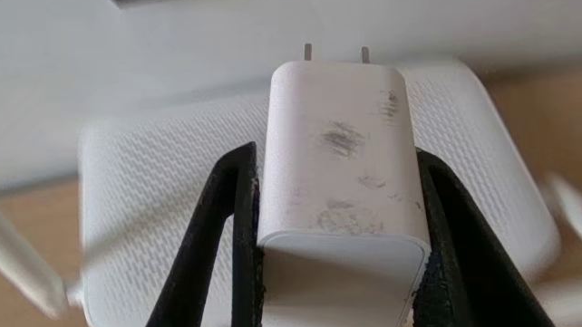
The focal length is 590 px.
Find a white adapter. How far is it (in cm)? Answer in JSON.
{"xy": [344, 243], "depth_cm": 9.9}
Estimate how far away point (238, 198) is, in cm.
11.3
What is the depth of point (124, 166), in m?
0.296
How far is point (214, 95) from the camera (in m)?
0.294
